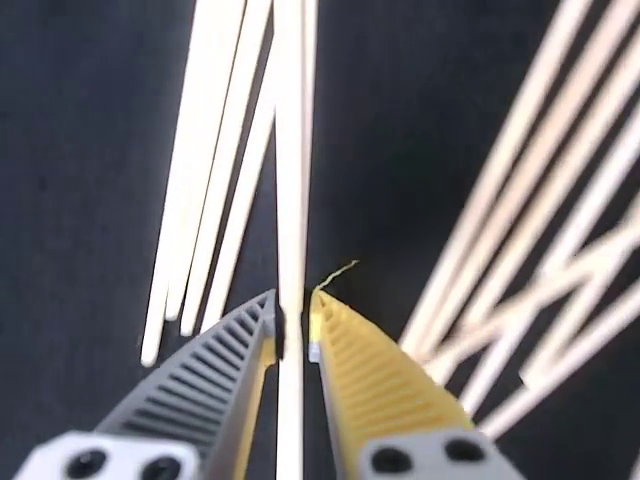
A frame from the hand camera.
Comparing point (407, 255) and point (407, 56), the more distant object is point (407, 255).
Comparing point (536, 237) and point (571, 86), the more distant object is point (536, 237).
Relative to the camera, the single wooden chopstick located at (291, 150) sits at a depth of 11.5 cm.
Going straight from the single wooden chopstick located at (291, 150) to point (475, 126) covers 5.4 cm.
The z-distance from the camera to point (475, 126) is 12.9 cm.
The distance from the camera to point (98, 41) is 11.7 cm.
